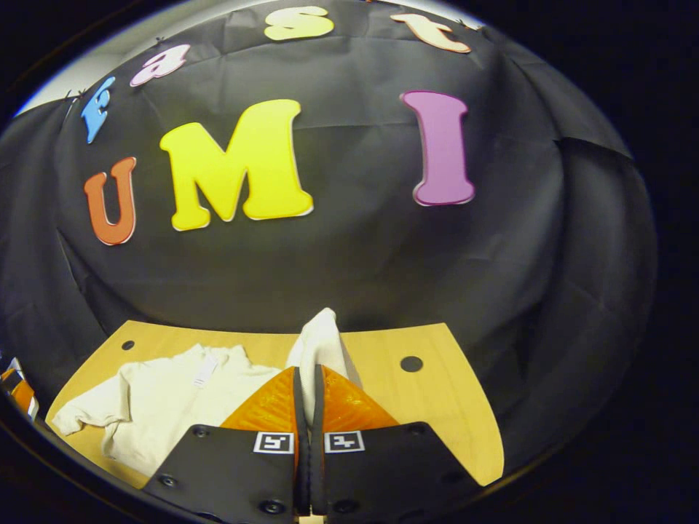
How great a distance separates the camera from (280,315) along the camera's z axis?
57.2 centimetres

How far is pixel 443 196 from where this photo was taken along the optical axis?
464mm

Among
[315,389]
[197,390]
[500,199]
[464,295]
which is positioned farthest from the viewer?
[464,295]

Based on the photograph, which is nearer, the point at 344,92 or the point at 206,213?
the point at 344,92

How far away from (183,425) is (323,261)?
50.4 cm

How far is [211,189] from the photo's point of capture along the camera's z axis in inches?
16.99

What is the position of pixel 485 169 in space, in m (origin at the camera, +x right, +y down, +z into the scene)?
(0.328, -0.239, 0.442)

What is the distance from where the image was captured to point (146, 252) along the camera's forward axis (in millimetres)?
483

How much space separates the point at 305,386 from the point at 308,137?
466 mm

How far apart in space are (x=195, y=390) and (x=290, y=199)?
52.7 centimetres

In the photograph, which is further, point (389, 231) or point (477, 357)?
point (477, 357)

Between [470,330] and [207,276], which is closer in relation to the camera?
[207,276]

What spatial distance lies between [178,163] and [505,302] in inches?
38.23

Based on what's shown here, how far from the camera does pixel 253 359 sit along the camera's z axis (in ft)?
1.630

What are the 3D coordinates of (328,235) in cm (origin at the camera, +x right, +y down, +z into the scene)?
(-4.2, -6.3, 48.8)

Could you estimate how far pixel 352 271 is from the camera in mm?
528

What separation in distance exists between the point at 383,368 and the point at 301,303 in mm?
266

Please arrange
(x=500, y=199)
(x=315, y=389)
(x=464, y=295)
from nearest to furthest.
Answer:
1. (x=315, y=389)
2. (x=500, y=199)
3. (x=464, y=295)

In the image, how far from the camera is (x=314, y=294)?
549 millimetres

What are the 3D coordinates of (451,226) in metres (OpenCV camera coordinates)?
(0.237, -0.091, 0.497)

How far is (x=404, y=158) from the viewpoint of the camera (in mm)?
428

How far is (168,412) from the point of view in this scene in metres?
0.278

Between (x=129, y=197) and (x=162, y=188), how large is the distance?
145 millimetres
